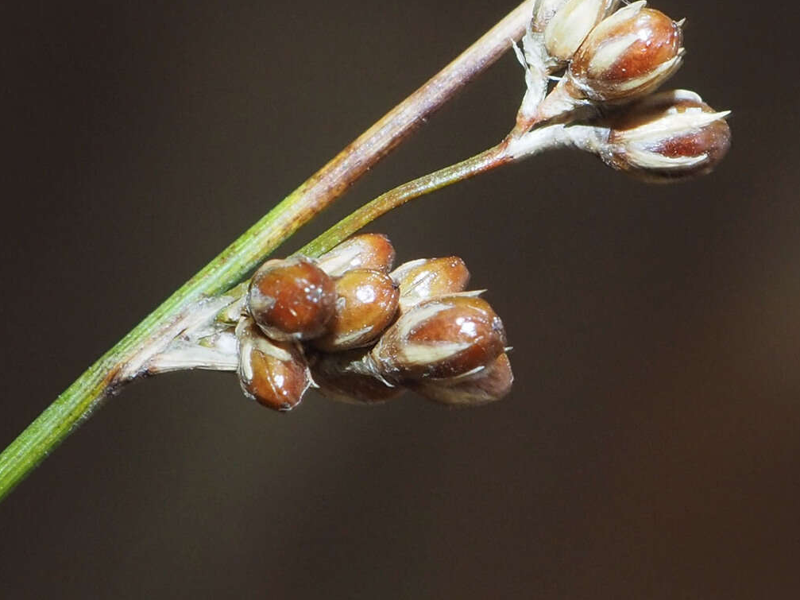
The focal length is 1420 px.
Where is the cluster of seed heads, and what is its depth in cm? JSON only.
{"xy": [368, 328], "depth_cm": 3.3}
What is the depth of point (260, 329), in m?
0.032
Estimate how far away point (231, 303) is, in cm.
3.3
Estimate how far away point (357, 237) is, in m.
0.034
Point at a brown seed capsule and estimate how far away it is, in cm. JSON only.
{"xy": [667, 138], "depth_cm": 3.5}
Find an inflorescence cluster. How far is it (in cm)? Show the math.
Location: (433, 297)
Endpoints: (262, 405), (682, 24)
Apparent span = √((682 - 262)² + (405 - 24)²) = 567 px
Actual span ≈ 1.3 cm
Depth = focal length × actual span / apparent span = 1420 × 1.3 / 567 = 3.3 cm
